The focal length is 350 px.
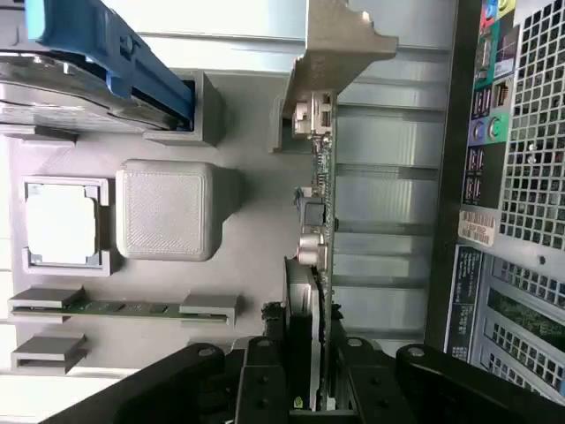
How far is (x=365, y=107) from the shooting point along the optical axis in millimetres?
235

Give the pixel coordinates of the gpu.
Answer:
(320,195)

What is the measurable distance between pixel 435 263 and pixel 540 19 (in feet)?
0.477

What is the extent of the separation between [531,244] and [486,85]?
100 mm

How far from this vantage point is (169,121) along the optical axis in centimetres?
18.0

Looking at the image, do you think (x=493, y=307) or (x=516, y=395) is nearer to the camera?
(x=516, y=395)

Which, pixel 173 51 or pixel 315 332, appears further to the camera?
pixel 173 51

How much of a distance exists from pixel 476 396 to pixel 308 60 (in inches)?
3.80

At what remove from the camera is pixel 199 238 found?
9.8 cm

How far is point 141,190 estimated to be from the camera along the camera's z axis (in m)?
0.097

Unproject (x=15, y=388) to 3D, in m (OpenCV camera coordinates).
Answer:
(-0.202, 0.130, 0.261)

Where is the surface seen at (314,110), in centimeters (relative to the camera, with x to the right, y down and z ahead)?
(1.2, -3.8, 12.6)

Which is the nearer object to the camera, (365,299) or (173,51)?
(173,51)

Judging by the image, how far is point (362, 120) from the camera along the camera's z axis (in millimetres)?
237

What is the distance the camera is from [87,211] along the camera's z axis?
0.222m

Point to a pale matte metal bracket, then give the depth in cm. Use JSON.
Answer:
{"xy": [340, 45], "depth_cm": 8.8}

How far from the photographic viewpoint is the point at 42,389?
0.857 ft

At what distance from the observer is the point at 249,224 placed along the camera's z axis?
24.0 cm

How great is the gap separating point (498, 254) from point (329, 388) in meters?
0.128
